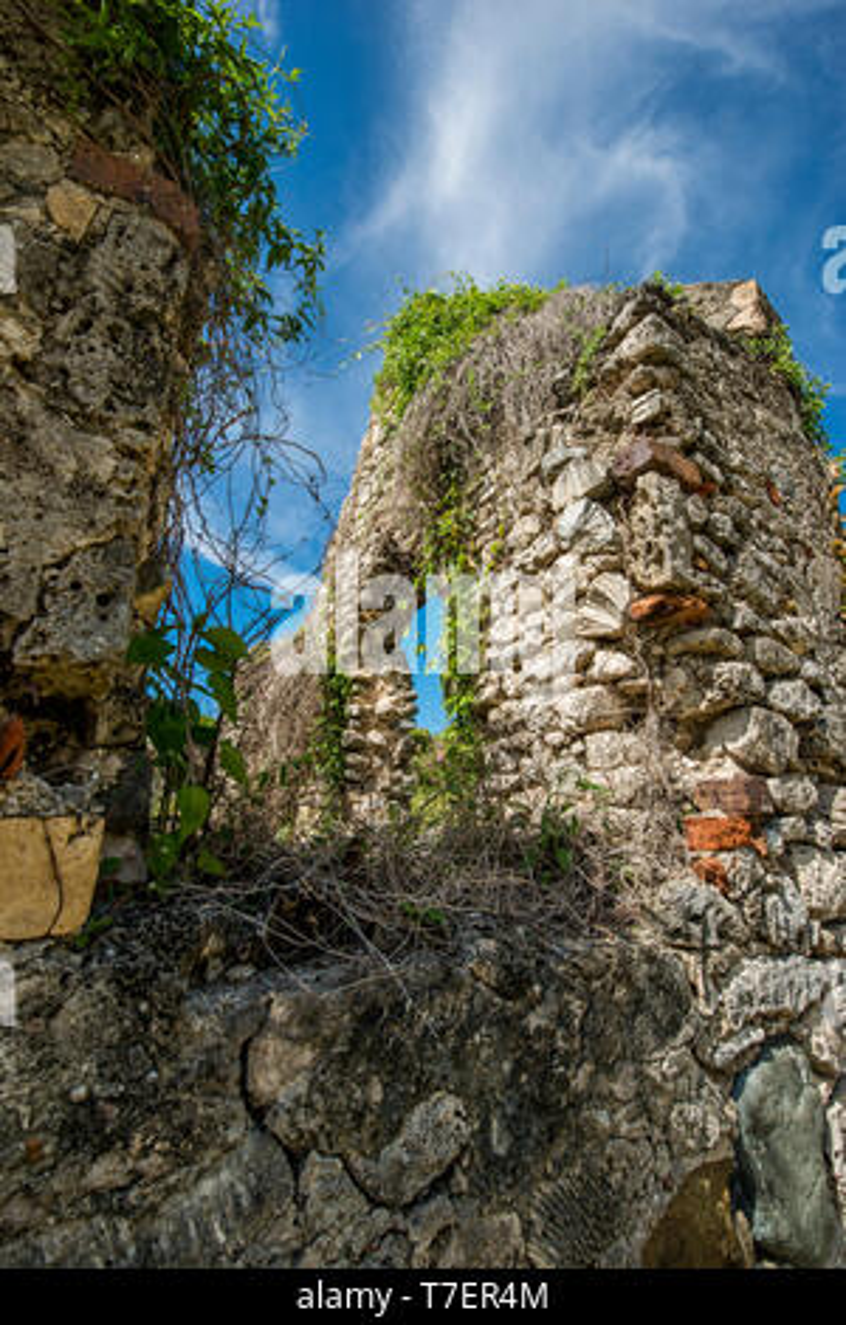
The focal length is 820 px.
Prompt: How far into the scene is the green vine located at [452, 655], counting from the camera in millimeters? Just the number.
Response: 2534

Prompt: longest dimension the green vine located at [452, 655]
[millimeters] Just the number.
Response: 1007

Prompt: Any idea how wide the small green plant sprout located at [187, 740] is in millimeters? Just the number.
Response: 136

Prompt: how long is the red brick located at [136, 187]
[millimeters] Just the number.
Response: 210

